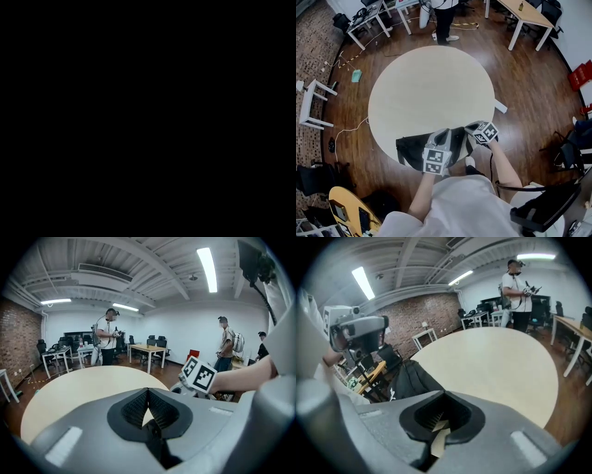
### Which of these two is further from the camera: the point at [467, 326], the point at [507, 376]?
point at [467, 326]

### Which is the more faraway one, the point at [396, 331] or the point at [491, 301]?
point at [491, 301]

### I need to know: is the point at [397, 332] over 4 m from the camera?
No

